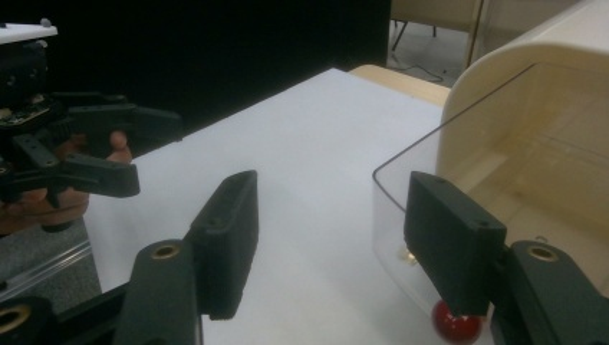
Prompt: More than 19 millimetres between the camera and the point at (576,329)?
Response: yes

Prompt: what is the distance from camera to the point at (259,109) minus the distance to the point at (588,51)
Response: 440 millimetres

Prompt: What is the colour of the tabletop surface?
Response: White

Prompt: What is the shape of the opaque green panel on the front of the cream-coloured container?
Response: The panel on the front of the cream-coloured container is transparent, not opaque green.

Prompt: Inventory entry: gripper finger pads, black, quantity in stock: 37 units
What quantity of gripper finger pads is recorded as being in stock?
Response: 37 units

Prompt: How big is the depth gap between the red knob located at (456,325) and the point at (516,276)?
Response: 51 millimetres

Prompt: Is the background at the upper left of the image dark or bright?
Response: Dark

